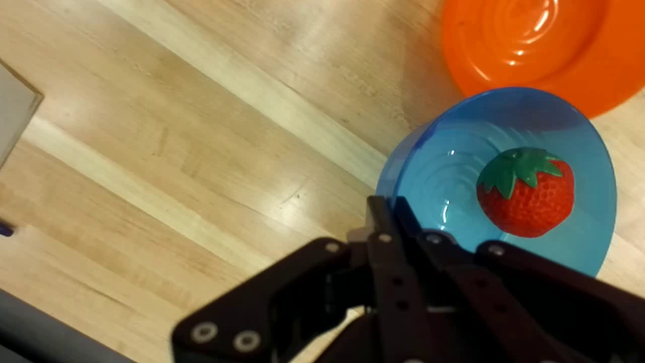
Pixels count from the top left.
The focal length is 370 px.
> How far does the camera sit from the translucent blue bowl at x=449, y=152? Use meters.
0.204 m
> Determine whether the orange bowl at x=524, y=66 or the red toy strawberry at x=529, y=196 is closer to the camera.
The red toy strawberry
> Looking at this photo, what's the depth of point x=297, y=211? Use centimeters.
30.8 cm
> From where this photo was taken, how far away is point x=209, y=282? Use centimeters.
35.2 cm
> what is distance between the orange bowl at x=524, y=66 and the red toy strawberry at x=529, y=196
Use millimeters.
107 mm
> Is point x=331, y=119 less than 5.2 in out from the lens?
No
